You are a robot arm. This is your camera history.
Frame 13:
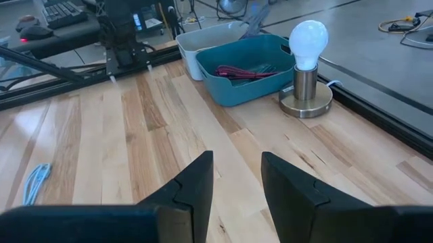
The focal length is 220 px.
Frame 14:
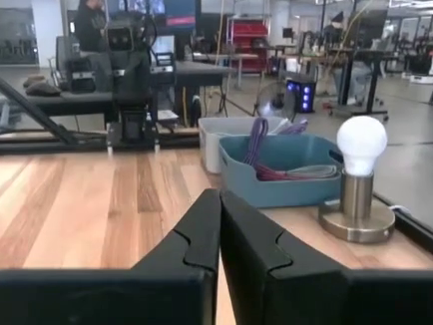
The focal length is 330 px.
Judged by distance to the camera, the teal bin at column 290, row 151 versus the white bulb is farther.
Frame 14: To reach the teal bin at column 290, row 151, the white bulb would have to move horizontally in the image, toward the left.
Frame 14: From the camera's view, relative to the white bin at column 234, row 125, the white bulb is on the right.
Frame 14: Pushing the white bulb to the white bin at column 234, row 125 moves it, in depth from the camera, farther
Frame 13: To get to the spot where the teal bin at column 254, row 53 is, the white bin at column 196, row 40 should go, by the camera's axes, 14.8 centimeters to the right, 5.9 centimeters down and 7.5 centimeters back.
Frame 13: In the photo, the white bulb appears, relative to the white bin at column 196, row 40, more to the right.
